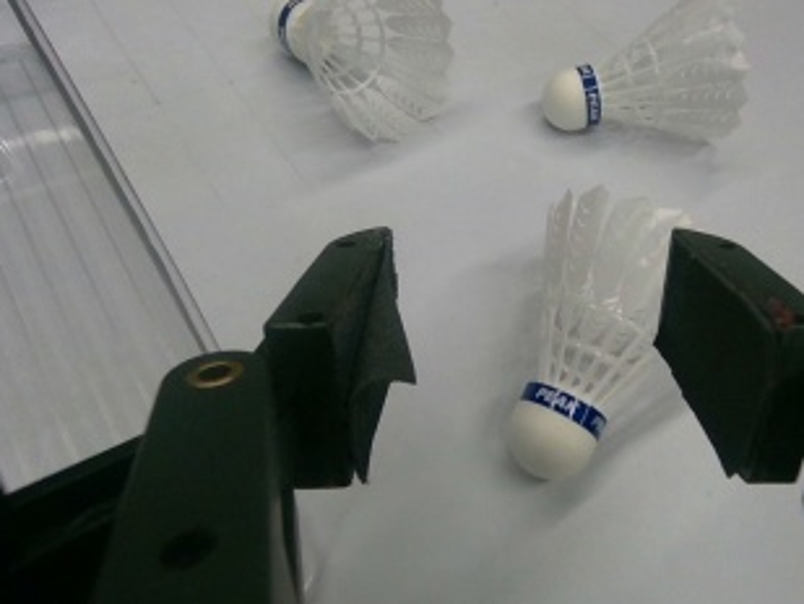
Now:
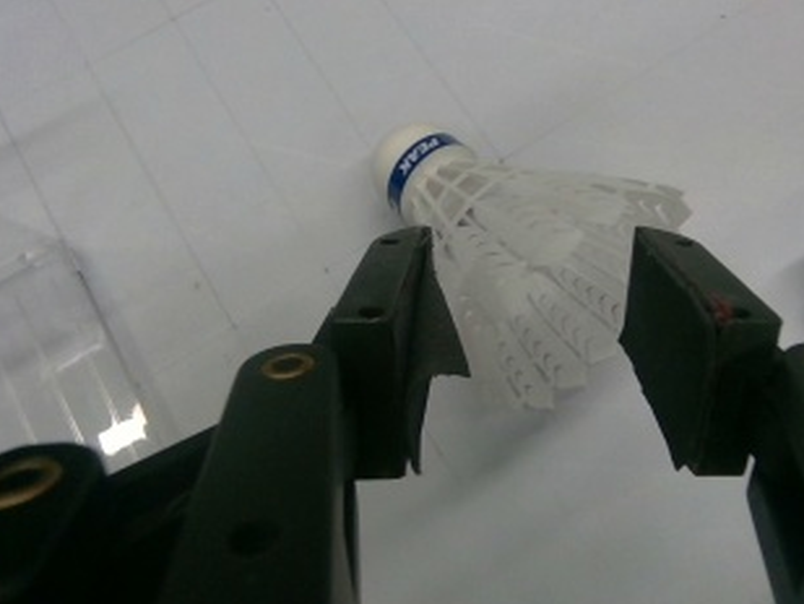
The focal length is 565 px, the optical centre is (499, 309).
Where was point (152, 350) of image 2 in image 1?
[93, 108]
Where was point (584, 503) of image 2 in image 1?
[391, 196]
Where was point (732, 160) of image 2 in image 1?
[497, 57]
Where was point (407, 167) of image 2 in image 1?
[291, 5]
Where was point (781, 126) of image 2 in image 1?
[526, 46]
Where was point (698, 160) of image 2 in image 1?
[476, 55]
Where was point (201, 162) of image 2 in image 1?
[149, 27]
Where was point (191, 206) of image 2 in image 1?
[137, 46]
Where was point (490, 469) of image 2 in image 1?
[329, 178]
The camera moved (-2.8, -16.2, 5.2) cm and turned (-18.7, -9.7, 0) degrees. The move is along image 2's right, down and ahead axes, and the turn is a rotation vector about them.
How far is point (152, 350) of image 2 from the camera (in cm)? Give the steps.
Match in image 1: (93, 108)
Lens distortion: small
Without the rotation = (93, 108) rotated by (18.7, 9.7, 0) degrees = (166, -98)
Shift in y = -98 - 350 = -448 px
Pixels from centre = -98 - 309 = -407 px
Depth = (focal length * move down - pixels from centre * move ahead) / shift = (565 * (-16.2) - (-407) * 5.2) / (-448) = (-9153 - (-2116.4)) / (-448) = -7036.6 / (-448) = 15.7 cm
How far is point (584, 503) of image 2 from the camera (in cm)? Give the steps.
Match in image 1: (391, 196)
Lens distortion: small
Without the rotation = (391, 196) rotated by (18.7, 9.7, 0) degrees = (481, -13)
Shift in y = -13 - 503 = -516 px
Pixels from centre = -13 - 309 = -322 px
Depth = (focal length * move down - pixels from centre * move ahead) / shift = (565 * (-16.2) - (-322) * 5.2) / (-516) = (-9153 - (-1674.4)) / (-516) = -7478.6 / (-516) = 14.5 cm
